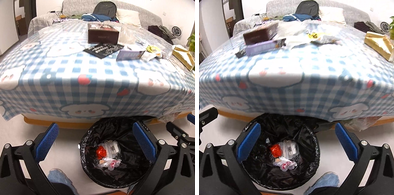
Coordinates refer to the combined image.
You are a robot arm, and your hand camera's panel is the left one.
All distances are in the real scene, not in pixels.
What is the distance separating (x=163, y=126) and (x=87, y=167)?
676mm

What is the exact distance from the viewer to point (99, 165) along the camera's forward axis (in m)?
0.404

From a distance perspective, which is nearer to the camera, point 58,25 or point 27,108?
point 27,108

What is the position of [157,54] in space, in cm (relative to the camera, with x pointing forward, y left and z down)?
(24.4, -20.7, -14.6)

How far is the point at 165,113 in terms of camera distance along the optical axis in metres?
0.291

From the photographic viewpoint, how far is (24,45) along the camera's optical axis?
9.74 inches

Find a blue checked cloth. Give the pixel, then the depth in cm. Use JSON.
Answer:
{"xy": [66, 78], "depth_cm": 14.8}

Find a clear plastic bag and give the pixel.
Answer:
(111, 162)

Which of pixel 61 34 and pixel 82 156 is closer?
pixel 82 156

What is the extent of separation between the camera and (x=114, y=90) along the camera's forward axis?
17.1 centimetres

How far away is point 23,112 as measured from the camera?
241mm

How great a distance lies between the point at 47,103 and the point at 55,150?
0.416 meters

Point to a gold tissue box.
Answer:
[184,57]

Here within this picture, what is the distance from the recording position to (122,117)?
330mm

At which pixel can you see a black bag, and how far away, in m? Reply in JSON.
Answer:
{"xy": [96, 135], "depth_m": 0.345}

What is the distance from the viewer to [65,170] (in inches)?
15.10

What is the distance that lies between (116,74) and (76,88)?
78 millimetres

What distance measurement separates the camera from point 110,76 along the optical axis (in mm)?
159

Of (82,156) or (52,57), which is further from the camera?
(82,156)

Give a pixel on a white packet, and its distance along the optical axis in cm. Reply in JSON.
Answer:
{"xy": [112, 147], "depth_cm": 46.4}

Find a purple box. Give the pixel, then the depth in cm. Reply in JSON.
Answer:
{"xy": [130, 54], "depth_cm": 20.0}

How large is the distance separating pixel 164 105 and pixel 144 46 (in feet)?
0.789

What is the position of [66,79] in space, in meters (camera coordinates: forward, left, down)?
(0.148, 0.053, -0.031)
